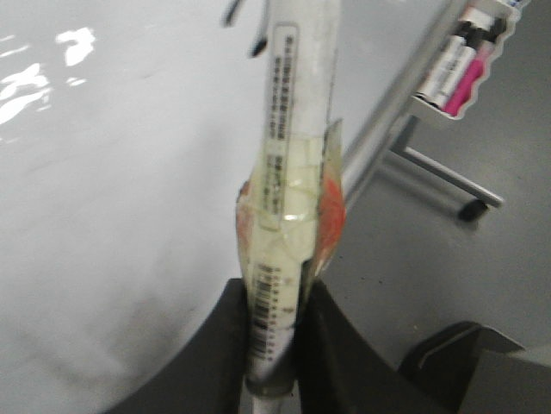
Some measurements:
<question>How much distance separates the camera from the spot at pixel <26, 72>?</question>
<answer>15.5 cm</answer>
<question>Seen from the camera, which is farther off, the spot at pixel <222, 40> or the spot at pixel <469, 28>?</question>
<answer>The spot at pixel <469, 28></answer>
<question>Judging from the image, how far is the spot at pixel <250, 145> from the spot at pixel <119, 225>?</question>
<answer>7.7 cm</answer>
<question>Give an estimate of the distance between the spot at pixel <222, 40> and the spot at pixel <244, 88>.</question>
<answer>2.5 cm</answer>
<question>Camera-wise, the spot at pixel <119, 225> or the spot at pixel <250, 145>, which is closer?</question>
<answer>The spot at pixel <119, 225></answer>
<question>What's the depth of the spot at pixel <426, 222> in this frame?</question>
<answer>115.5 cm</answer>
